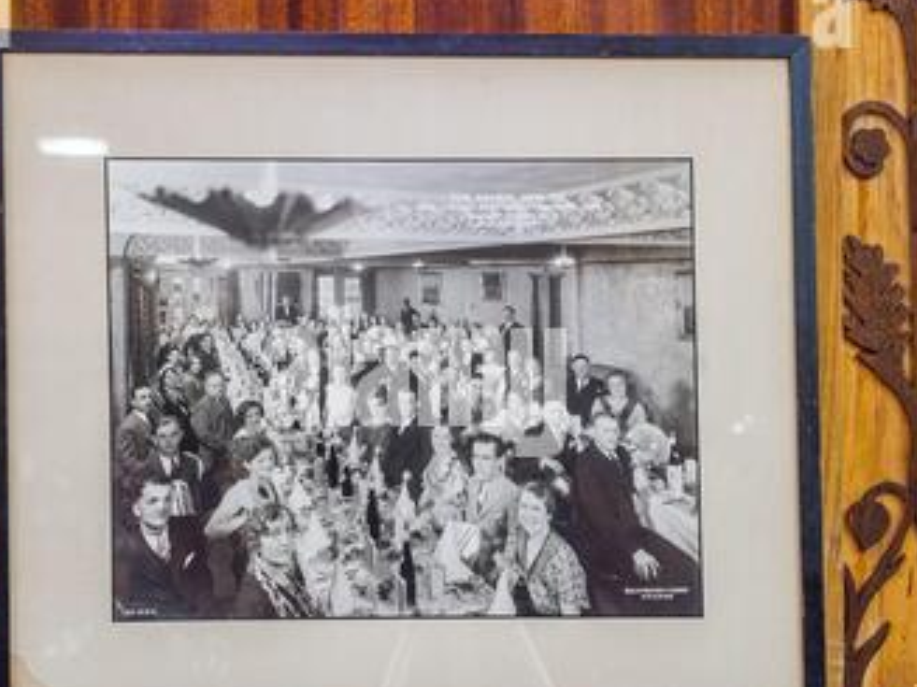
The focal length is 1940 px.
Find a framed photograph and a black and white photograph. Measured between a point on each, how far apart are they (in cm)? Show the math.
Framed photograph: at (405, 396), depth ≈ 113.8 cm
Black and white photograph: at (405, 391), depth ≈ 113.9 cm
Gap across the image ≈ 0.3 cm
Depth gap = 113.9 - 113.8 = 0.1 cm
Straight-line distance = sqrt(gap across the image^2 + depth gap^2) = sqrt(0.3^2 + 0.1^2) = 0.3 cm
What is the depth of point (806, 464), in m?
1.132
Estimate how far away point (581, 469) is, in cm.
113.9
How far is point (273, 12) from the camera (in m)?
1.160
